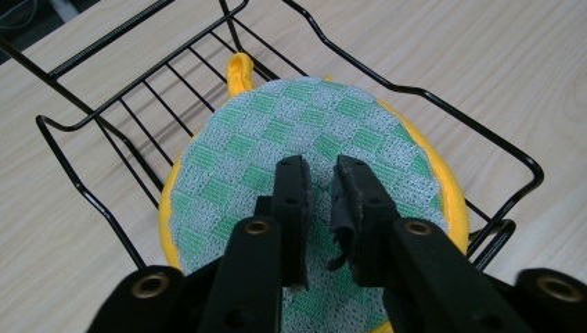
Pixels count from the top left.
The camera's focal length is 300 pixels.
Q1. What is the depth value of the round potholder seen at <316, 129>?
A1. approximately 12.2 cm

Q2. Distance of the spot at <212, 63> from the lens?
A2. approximately 22.6 cm

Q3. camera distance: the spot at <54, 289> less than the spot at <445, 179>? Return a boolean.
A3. false

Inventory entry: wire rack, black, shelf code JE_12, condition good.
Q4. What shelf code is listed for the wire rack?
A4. The shelf code listed for the wire rack is JE_12.

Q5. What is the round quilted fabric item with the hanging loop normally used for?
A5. It is normally used to protect hands or surfaces from hot cookware.

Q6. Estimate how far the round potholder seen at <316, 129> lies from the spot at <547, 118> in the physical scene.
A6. approximately 15.4 cm

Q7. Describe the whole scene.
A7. A round green and grey checked fabric pad with yellow edging and a loop rests on a black wire rack or basket. The rack sits on a light wood-grain surface. Dark gripper fingers reach in from the bottom of the view, and something dark is visible in the top left corner.

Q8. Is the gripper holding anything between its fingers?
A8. Nothing that can be seen

